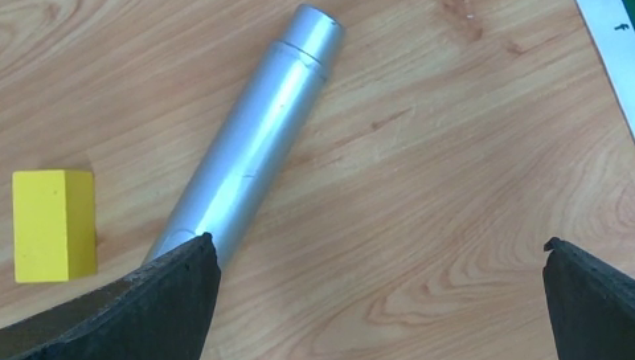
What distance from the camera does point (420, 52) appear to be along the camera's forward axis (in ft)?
0.893

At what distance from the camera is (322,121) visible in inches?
10.94

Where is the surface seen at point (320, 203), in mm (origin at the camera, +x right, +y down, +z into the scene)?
(2, 11, 277)

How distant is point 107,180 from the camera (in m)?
0.292

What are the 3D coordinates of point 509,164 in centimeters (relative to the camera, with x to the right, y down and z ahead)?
(9.2, -0.7, 26.4)

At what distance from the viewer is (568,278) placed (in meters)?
0.125

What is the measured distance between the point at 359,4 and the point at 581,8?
107mm

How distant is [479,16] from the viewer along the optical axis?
26.8cm

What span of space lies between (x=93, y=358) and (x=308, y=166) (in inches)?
7.64

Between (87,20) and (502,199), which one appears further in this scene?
(87,20)

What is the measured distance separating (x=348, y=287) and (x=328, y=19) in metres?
0.124

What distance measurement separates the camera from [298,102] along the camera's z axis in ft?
0.834

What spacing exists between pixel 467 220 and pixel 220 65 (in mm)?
141

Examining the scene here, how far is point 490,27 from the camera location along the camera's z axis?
268 millimetres

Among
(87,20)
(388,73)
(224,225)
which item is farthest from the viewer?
(87,20)

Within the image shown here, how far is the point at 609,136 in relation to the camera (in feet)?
0.846

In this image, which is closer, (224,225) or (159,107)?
(224,225)

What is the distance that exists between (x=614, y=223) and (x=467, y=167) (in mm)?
75

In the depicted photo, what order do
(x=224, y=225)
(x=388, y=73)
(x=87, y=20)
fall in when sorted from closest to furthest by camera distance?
(x=224, y=225) < (x=388, y=73) < (x=87, y=20)

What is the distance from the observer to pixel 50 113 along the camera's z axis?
0.975 feet

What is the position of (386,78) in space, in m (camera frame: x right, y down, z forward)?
(0.034, -0.049, 0.274)

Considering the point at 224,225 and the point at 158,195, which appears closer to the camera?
the point at 224,225

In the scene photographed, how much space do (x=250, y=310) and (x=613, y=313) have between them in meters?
0.203
